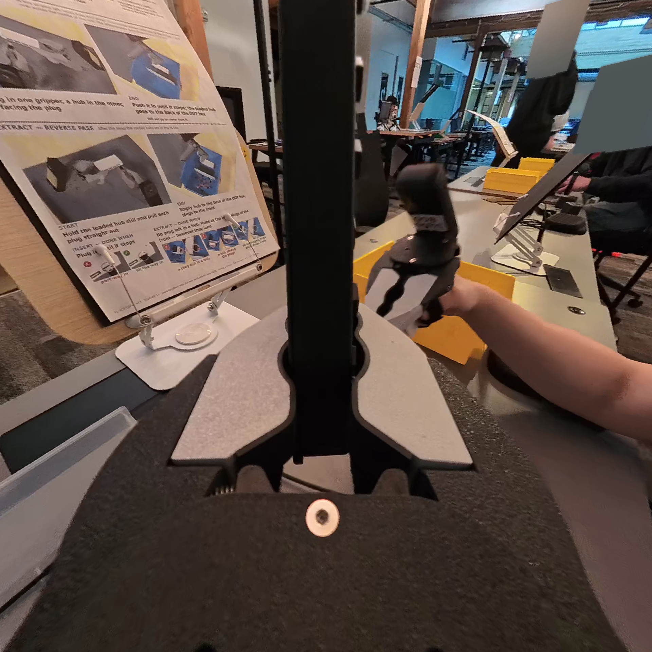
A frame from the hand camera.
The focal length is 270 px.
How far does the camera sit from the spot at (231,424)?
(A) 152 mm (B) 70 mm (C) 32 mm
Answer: (B) 70 mm
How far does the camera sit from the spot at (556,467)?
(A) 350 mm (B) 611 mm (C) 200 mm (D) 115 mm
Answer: (A) 350 mm
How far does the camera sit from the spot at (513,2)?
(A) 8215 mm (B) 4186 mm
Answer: (B) 4186 mm
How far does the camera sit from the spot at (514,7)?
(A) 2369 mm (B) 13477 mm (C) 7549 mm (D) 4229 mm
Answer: (D) 4229 mm
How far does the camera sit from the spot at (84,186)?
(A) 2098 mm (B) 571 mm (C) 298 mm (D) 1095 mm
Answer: (C) 298 mm
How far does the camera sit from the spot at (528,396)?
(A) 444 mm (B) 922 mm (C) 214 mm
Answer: (A) 444 mm
